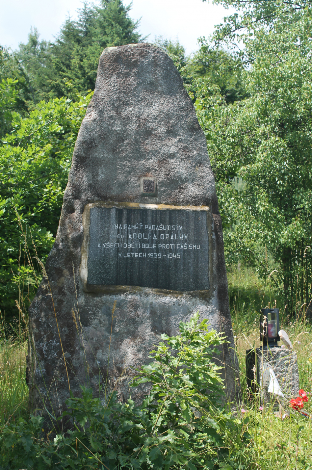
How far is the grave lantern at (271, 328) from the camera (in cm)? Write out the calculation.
Endpoints: (269, 308), (270, 347)
True span ~ 31.9 cm
Span in pixels = sqrt((270 - 269)**2 + (347 - 308)**2) = 39 px
Focal length ~ 360 px
Depth = focal length * true span / span in pixels = 360 * 31.9 / 39 = 294.5 cm
